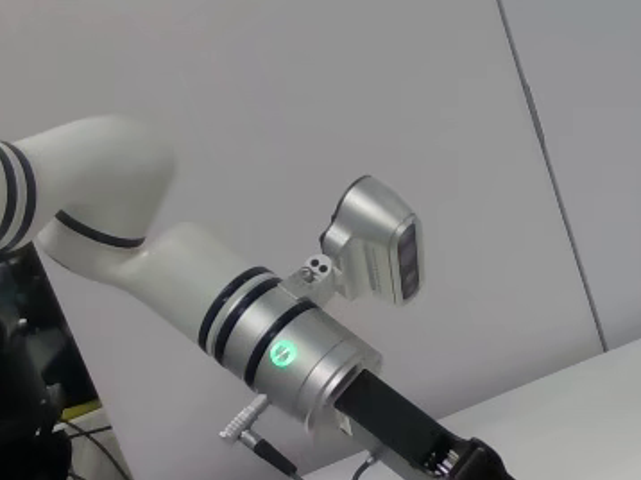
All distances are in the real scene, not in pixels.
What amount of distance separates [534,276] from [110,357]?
0.343 meters

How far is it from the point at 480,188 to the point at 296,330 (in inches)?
13.63

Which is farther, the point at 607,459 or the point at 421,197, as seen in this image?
the point at 421,197

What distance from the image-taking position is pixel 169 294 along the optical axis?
1.908 ft

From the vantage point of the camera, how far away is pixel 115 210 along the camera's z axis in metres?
0.588

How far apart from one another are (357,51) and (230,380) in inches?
10.89

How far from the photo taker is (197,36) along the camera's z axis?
814 mm

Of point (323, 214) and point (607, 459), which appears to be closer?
point (607, 459)

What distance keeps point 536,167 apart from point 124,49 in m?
0.329

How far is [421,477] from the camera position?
1.769ft

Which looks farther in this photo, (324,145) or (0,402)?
(0,402)

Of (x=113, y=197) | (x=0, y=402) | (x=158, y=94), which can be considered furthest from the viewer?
(x=0, y=402)

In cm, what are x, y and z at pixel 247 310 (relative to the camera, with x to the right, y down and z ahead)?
(-3.7, 3.7, 56.4)

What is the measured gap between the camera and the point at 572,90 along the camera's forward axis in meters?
0.853

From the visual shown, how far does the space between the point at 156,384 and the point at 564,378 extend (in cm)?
32.2

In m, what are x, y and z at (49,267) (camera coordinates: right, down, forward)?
(-0.203, 0.021, 0.842)

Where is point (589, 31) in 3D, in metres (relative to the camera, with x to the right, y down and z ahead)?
(0.212, -0.165, 0.845)

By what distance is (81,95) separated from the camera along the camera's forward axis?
81.4 cm

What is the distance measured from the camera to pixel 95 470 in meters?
2.038

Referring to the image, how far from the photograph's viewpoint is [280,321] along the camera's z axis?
0.560 m

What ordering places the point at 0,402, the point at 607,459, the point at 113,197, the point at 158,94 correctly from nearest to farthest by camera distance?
1. the point at 113,197
2. the point at 607,459
3. the point at 158,94
4. the point at 0,402

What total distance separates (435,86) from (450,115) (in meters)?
0.025

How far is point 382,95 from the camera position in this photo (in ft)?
2.748
